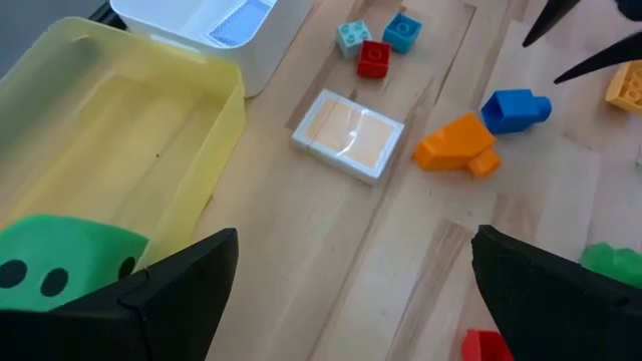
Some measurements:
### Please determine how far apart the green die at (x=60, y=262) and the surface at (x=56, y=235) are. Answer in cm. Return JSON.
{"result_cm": 1.8}

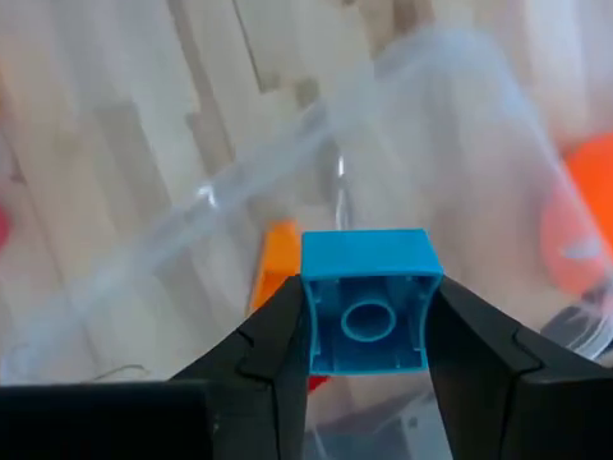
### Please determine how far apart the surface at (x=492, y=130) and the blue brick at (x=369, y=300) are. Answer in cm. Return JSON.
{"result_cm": 29.5}

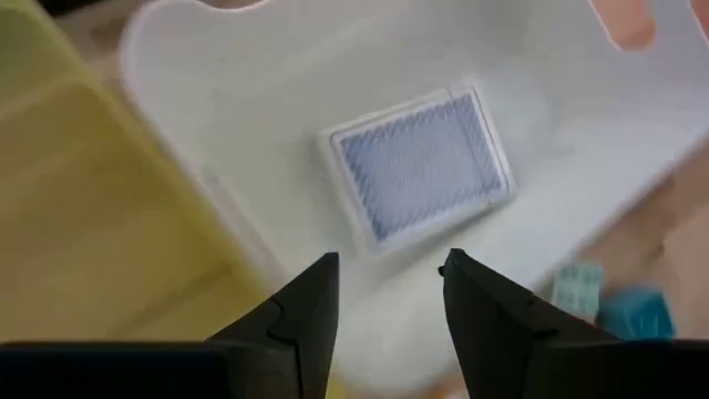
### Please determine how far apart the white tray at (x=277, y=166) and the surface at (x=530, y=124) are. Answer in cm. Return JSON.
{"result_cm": 14.8}

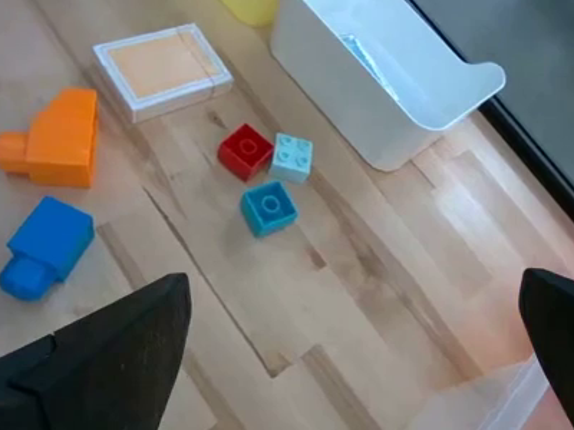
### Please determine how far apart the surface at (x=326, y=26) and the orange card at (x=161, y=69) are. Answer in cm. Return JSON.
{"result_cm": 13.7}

